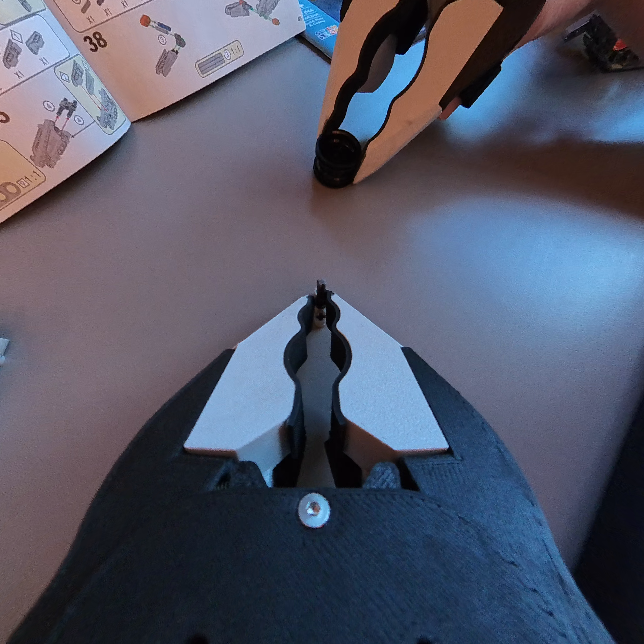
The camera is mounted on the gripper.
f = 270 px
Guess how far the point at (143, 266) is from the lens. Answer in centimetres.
Its depth is about 17 centimetres.

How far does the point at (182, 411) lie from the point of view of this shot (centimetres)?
Maybe 7 centimetres.

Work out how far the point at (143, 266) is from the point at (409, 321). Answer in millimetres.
approx 170 millimetres

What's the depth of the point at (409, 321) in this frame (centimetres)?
I'd say 16 centimetres.

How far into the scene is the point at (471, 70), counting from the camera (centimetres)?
Depth: 14 centimetres.

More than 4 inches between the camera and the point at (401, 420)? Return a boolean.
false

